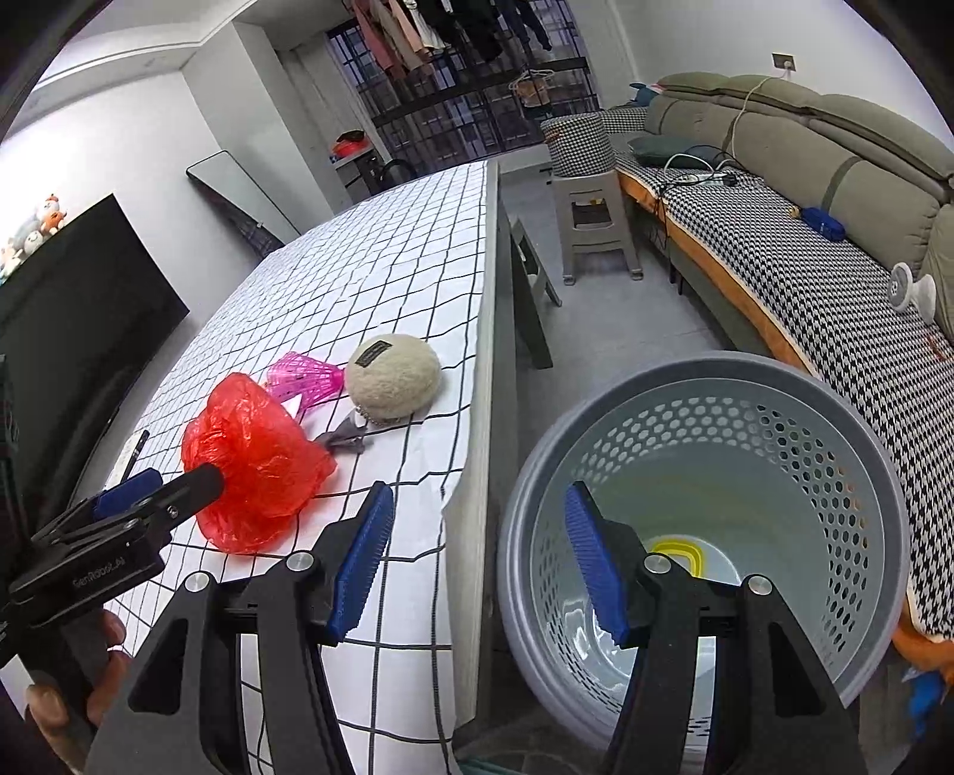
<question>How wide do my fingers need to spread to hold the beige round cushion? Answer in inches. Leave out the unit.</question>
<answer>2.5</answer>
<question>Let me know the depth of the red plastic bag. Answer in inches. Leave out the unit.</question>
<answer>7.4</answer>
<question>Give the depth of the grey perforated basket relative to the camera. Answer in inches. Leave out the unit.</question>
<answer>10.3</answer>
